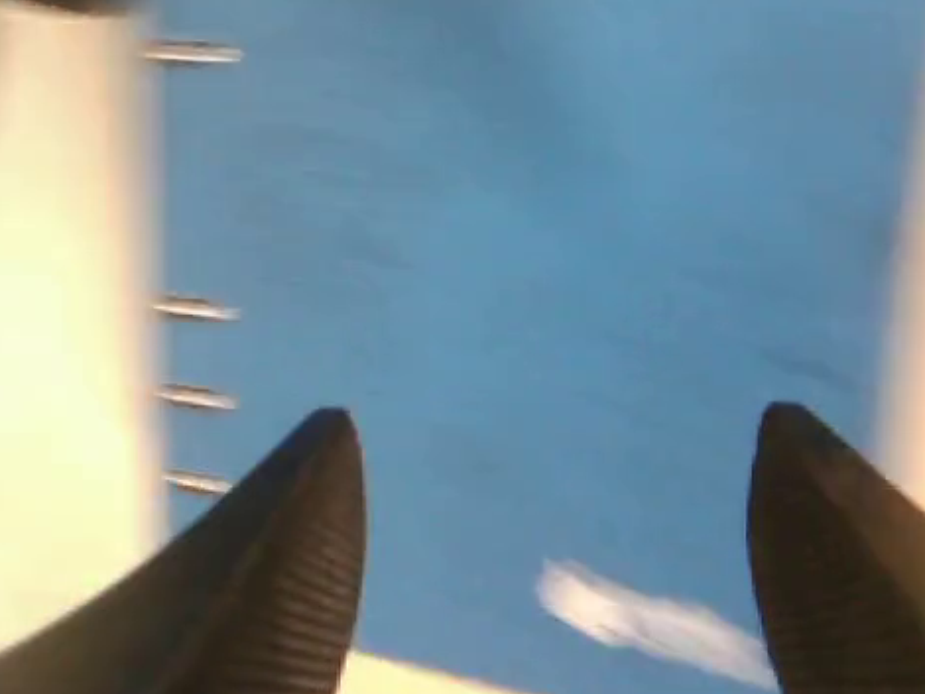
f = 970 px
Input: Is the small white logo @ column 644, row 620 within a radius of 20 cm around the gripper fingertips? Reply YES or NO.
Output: YES
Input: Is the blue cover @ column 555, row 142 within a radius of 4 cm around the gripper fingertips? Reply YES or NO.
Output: NO
